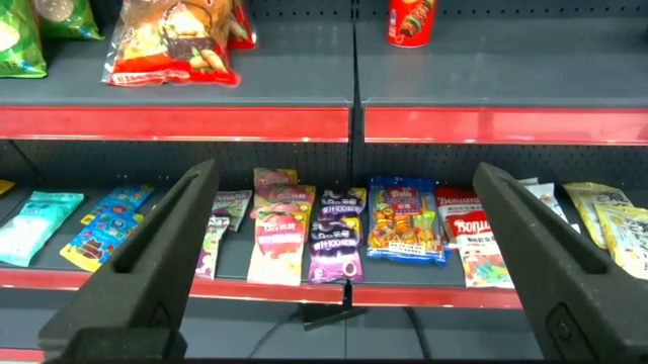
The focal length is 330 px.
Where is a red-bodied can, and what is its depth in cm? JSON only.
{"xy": [408, 19], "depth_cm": 45.8}
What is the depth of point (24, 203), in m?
0.869
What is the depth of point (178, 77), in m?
0.425
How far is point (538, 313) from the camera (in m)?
0.093
